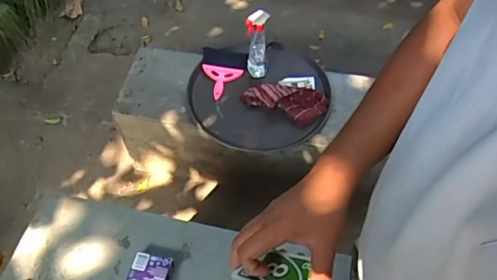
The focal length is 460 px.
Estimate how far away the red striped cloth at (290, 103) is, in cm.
141.1
